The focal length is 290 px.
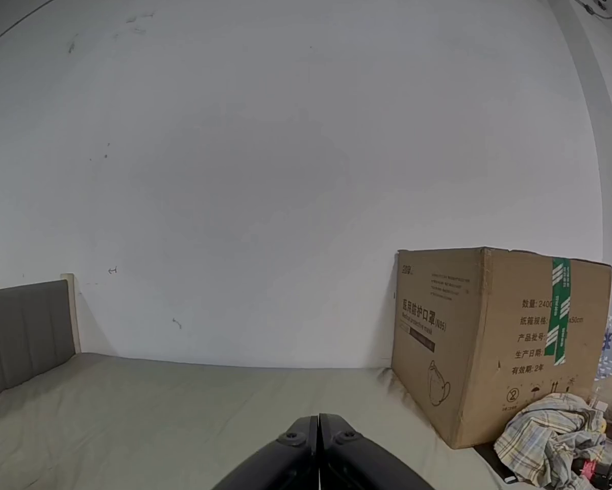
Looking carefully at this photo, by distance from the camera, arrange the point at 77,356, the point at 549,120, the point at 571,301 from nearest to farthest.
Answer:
the point at 571,301 → the point at 77,356 → the point at 549,120

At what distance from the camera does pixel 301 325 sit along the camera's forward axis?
3.747 feet

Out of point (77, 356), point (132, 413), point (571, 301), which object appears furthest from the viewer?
point (77, 356)

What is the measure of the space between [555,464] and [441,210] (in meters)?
1.029

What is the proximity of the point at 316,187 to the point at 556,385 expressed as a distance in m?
1.081

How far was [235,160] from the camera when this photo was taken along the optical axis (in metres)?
1.171

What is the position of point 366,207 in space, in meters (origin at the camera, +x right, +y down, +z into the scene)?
(0.245, -0.157, 1.164)

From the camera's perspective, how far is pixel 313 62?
119.7cm

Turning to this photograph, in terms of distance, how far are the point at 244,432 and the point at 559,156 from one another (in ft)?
6.395

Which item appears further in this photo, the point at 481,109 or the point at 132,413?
the point at 481,109

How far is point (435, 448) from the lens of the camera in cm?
53.2

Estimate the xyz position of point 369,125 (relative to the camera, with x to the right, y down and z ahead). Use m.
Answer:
(0.265, -0.520, 1.179)

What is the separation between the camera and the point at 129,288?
1.145 metres

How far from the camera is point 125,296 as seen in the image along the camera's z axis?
3.751 ft

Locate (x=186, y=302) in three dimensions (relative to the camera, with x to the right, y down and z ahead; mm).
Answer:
(-509, 227, 1144)

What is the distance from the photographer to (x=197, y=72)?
1.191 meters

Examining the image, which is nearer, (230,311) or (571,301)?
(571,301)

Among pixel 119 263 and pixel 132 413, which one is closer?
pixel 132 413

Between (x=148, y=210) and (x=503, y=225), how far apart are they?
159.7 centimetres

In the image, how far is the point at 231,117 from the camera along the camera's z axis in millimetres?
1181

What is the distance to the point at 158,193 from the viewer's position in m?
1.164

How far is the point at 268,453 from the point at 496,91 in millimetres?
1738

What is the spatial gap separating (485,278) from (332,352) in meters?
0.759
